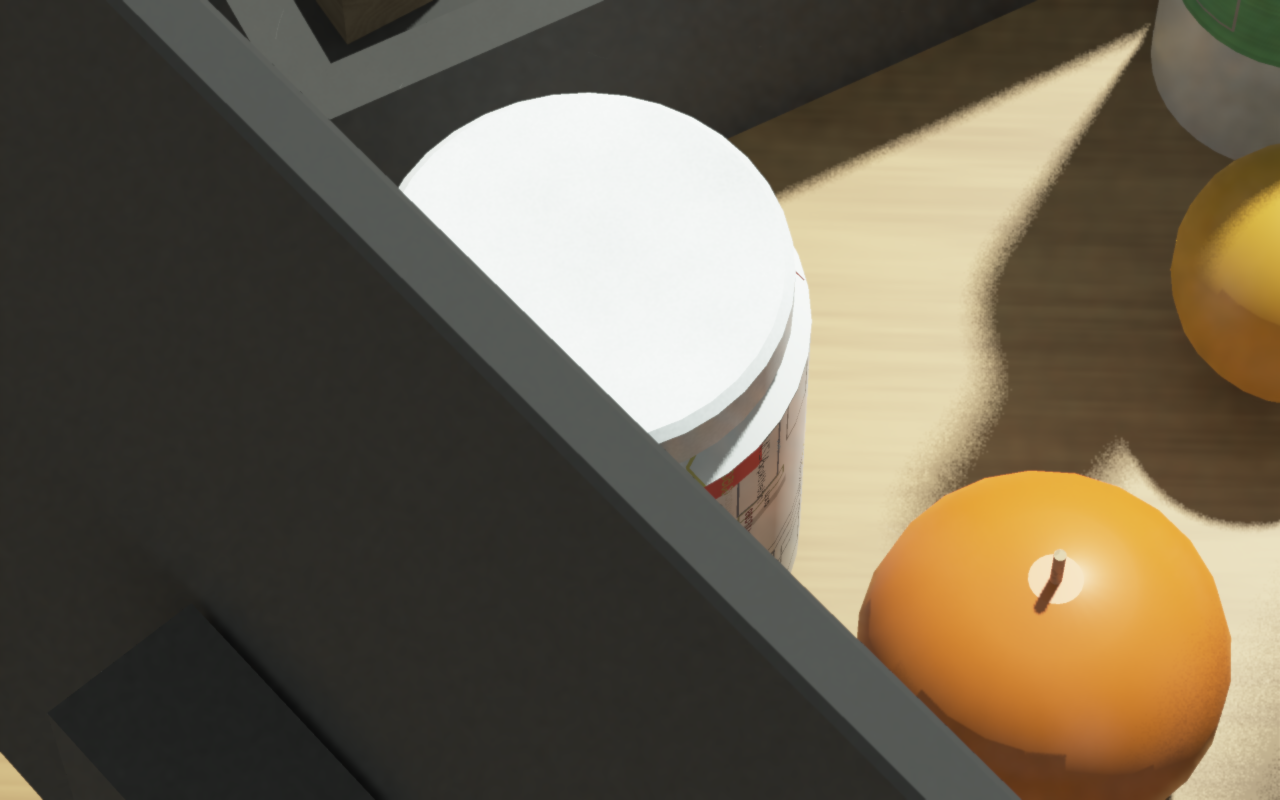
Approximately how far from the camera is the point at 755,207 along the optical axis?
801mm

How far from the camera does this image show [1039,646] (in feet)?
2.63

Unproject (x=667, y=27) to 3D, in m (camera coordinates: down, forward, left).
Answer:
(-0.080, 0.889, -0.006)

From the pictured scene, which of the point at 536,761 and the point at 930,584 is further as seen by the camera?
the point at 930,584

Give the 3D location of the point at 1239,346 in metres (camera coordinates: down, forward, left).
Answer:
(-0.011, 0.871, -0.126)

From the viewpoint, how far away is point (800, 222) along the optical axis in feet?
3.05

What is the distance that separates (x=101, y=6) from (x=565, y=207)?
0.37 m

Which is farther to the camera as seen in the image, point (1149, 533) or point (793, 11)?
point (793, 11)

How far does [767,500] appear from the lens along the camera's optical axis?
2.702ft

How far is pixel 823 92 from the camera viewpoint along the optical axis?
3.098 feet

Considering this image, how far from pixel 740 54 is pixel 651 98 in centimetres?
2.2

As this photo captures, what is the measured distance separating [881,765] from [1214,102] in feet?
1.81

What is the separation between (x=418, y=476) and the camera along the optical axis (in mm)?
451

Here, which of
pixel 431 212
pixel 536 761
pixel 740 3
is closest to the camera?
pixel 536 761

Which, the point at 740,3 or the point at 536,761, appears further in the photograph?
the point at 740,3

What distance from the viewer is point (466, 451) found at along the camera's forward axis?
432 millimetres

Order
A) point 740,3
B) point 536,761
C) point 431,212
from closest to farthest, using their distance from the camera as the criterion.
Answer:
1. point 536,761
2. point 431,212
3. point 740,3

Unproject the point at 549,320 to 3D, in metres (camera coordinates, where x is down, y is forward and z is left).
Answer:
(-0.015, 0.789, 0.017)

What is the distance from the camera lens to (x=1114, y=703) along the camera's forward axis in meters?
0.80

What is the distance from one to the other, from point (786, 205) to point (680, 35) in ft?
0.18

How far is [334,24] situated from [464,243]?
0.548ft

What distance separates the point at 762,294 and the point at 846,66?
0.526 ft

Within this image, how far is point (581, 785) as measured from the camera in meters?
0.48
